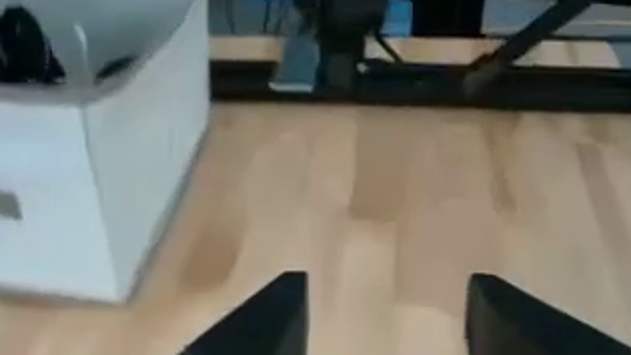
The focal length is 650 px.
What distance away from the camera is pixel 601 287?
0.55m

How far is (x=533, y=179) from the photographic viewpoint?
0.67 metres

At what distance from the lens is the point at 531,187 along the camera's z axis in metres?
0.66

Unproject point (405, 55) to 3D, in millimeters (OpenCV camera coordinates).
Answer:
(122, -165, 884)

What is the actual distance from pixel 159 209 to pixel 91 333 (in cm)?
12.3

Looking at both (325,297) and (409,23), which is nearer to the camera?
(325,297)

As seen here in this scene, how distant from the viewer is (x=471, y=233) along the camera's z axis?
1.998 feet

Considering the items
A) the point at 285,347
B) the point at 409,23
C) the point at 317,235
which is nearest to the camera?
the point at 285,347

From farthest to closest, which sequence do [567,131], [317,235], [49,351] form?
[567,131], [317,235], [49,351]

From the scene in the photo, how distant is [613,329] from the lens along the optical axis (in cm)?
51.6

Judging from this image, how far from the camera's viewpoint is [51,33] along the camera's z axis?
1.939 feet

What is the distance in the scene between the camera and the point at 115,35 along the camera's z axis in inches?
27.46

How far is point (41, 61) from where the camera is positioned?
566 mm

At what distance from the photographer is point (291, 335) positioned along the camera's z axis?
0.09 m

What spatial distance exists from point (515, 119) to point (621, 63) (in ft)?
0.67

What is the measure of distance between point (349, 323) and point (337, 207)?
5.82 inches

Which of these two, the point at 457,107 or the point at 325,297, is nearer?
the point at 325,297

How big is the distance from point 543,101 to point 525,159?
0.367 feet

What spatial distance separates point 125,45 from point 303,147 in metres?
0.22

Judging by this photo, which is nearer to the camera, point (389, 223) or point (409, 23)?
point (389, 223)

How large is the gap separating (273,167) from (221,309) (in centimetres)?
20.1

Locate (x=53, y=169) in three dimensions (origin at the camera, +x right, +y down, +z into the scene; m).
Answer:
(-0.186, -0.006, 0.458)

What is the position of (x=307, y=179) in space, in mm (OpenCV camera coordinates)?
(-8, 2, 683)
